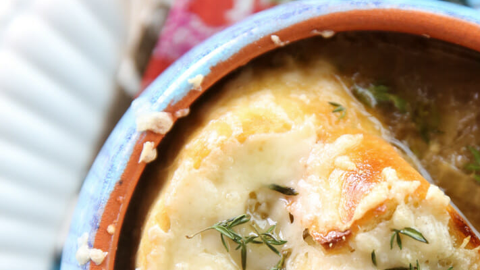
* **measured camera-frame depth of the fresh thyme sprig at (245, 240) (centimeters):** 24.5
